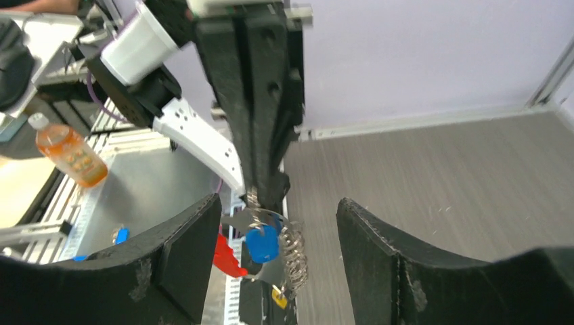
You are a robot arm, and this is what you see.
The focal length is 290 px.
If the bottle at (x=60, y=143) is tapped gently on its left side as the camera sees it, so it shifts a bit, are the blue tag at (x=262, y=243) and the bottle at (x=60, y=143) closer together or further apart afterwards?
closer together

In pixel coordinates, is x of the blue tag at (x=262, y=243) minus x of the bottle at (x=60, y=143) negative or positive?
positive

